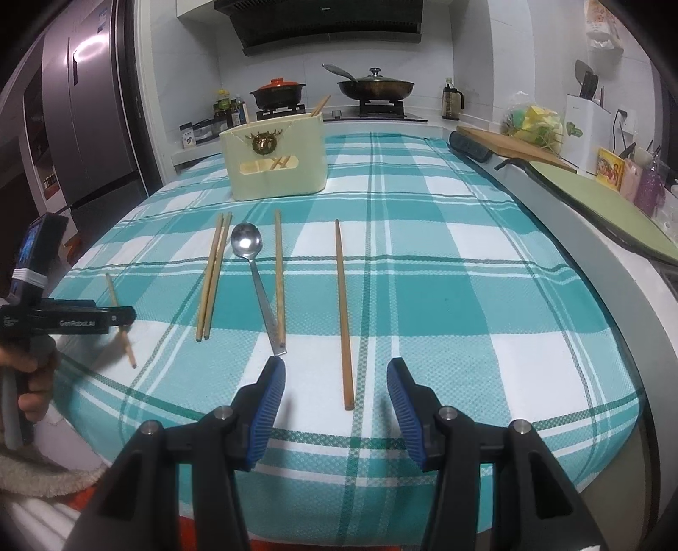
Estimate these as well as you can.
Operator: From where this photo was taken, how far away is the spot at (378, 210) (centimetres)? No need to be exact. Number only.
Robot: 32
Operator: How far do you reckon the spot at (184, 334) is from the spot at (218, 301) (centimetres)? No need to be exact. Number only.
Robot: 4
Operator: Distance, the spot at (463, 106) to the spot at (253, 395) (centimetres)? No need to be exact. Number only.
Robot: 136
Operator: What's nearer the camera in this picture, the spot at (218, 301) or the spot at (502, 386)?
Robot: spot at (502, 386)
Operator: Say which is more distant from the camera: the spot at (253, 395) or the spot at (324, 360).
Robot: spot at (324, 360)
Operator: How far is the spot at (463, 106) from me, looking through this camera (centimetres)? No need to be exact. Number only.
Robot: 88
